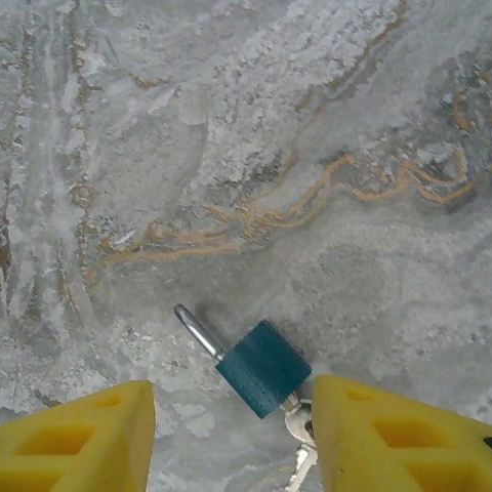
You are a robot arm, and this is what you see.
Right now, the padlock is 0.05m from the gripper tips.
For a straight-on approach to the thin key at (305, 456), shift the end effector 0.03m to the right and 0.05m down.
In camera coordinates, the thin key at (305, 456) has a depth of 0.14m.
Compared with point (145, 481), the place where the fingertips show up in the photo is higher.
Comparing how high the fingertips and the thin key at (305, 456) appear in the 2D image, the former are higher.
